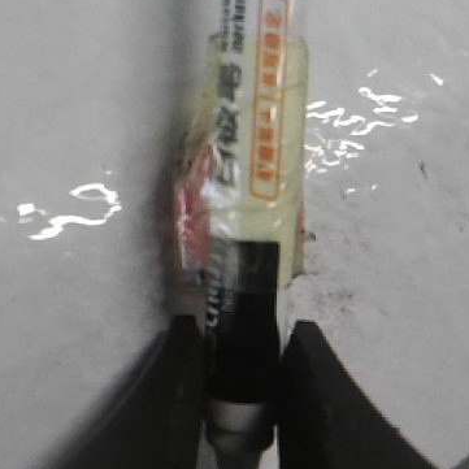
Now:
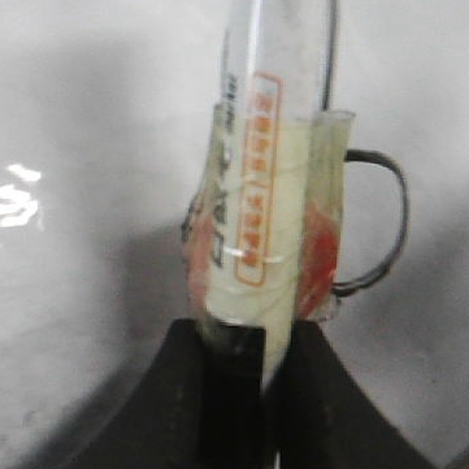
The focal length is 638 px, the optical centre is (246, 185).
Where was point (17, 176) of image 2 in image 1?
hidden
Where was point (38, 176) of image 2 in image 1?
hidden
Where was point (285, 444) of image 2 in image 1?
on the gripper
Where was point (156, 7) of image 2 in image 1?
out of view
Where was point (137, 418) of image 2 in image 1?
on the gripper
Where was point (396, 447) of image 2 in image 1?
on the gripper
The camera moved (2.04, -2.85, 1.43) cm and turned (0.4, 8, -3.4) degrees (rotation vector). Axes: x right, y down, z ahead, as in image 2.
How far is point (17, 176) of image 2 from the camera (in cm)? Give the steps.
Same point in image 1: hidden, so can't triangulate
Depth by eye: about 12.0 cm
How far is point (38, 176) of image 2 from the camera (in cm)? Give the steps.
Same point in image 1: hidden, so can't triangulate
Depth by eye: about 12.2 cm
